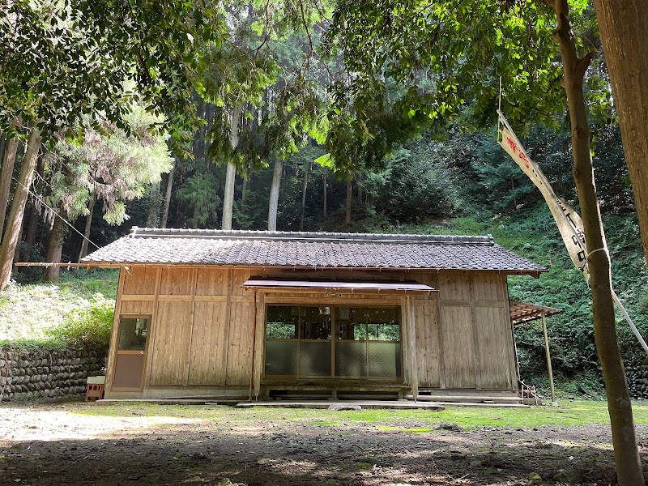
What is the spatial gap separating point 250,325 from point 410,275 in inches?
154

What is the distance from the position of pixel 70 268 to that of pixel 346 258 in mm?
18571

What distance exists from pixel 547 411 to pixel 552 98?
6016mm

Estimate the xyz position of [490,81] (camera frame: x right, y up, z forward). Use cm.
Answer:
(222, 215, 597)

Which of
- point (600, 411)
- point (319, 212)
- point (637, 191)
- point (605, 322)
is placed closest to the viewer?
point (637, 191)

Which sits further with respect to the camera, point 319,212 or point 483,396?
point 319,212

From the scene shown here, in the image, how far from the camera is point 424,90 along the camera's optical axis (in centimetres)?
620

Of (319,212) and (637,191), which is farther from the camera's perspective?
(319,212)

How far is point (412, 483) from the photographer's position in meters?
2.77

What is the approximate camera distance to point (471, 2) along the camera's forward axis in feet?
16.7

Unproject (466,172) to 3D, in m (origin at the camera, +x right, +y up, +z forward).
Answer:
(8.50, 4.19, 26.80)

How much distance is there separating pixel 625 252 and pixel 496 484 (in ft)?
54.1

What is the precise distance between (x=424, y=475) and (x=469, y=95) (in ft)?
14.7

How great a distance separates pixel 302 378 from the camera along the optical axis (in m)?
9.74

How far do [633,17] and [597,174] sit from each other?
1881 centimetres

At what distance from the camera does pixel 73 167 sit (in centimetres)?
1423

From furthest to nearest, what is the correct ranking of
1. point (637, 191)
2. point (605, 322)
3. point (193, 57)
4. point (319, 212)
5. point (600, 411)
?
point (319, 212), point (600, 411), point (193, 57), point (605, 322), point (637, 191)

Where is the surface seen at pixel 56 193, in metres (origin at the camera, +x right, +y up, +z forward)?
(-8.44, 1.55, 14.12)

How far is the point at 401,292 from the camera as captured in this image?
32.1 feet

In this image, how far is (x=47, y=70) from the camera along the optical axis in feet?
14.7

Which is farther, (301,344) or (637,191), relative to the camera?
(301,344)

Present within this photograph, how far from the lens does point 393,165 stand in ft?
79.0

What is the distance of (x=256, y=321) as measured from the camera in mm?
9906
